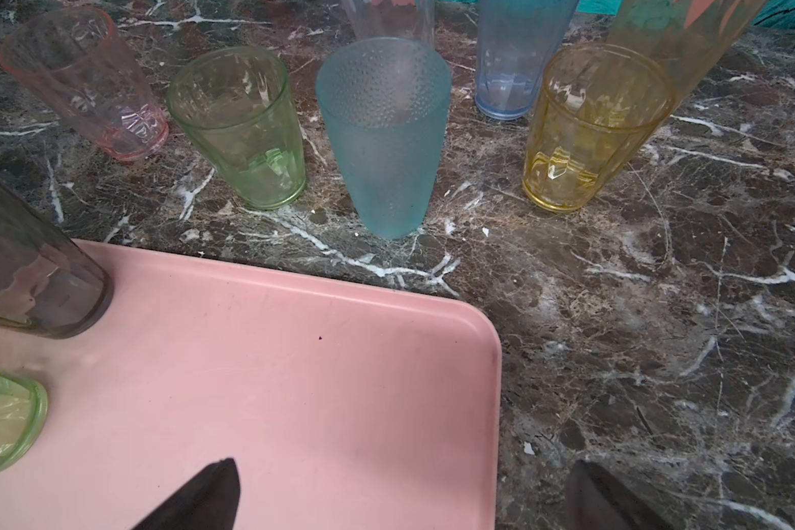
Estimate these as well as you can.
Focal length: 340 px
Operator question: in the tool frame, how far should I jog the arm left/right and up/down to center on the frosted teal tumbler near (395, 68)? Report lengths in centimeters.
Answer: right 0.1, then up 10.5
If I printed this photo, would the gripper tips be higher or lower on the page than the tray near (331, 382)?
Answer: lower
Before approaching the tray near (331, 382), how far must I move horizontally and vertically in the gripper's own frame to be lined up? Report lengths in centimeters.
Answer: left 4.5, then down 7.6
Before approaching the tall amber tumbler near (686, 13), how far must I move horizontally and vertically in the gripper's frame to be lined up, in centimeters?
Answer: right 18.1, then up 13.3
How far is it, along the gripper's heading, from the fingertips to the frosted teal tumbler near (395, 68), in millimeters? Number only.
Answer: 197
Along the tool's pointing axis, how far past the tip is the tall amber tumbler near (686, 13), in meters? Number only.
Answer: 0.198
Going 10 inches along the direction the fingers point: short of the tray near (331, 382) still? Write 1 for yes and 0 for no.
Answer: 0
